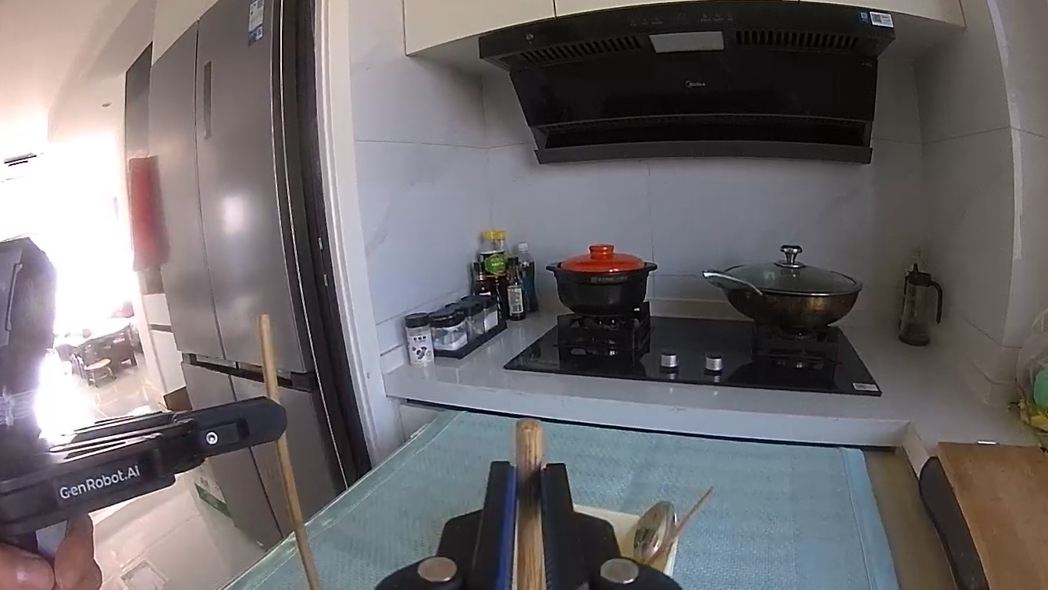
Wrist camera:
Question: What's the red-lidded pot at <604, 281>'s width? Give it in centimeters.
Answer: about 21.7 cm

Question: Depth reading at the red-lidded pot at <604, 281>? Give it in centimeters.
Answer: about 100.1 cm

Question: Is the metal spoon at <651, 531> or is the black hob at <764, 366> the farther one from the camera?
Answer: the black hob

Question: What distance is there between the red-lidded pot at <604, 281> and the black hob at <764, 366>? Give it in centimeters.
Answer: about 37.9 cm

